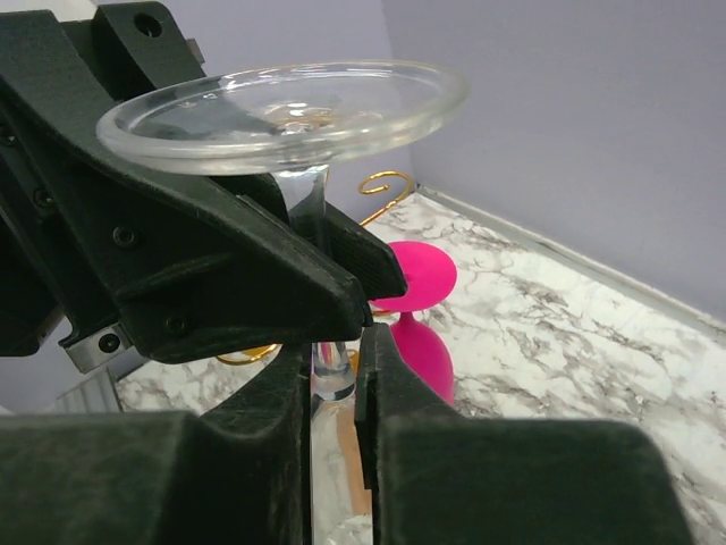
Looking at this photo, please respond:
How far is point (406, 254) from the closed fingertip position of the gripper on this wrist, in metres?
0.201

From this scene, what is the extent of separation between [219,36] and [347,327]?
0.711 m

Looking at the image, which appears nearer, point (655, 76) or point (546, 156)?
point (655, 76)

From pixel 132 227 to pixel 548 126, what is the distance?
0.678m

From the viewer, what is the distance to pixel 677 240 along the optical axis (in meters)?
0.600

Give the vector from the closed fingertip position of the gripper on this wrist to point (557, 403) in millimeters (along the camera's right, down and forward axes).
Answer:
(254, 148, 422)

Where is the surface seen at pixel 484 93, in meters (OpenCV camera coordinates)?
(0.197, -0.298, 0.732)

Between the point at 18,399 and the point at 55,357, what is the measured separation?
0.289 ft

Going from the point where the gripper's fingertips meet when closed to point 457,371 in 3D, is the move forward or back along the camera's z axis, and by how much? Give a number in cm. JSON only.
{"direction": "forward", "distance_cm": 48.9}

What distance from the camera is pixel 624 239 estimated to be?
66.8cm

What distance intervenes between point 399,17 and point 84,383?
2.814ft

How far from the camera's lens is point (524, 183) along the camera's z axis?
77.2cm

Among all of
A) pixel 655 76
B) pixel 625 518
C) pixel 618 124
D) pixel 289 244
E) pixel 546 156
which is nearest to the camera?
pixel 625 518

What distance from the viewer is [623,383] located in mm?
571

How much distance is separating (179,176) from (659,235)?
2.252ft

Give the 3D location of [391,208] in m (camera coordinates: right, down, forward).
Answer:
(0.058, -0.144, 0.972)

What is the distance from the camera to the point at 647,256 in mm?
653

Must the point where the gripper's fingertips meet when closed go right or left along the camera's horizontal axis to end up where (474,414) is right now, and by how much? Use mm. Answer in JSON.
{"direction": "right", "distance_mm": 25}

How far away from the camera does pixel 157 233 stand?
11.8 cm

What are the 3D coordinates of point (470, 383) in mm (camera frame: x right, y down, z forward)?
(146, 151, 621)

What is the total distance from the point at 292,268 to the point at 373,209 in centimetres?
91.2

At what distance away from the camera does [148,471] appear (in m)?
0.039

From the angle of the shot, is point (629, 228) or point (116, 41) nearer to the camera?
point (116, 41)

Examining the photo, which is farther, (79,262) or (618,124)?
(618,124)

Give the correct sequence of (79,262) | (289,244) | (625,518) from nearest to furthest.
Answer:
1. (625,518)
2. (289,244)
3. (79,262)

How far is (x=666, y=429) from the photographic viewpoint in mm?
34

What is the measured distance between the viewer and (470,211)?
90.7 centimetres
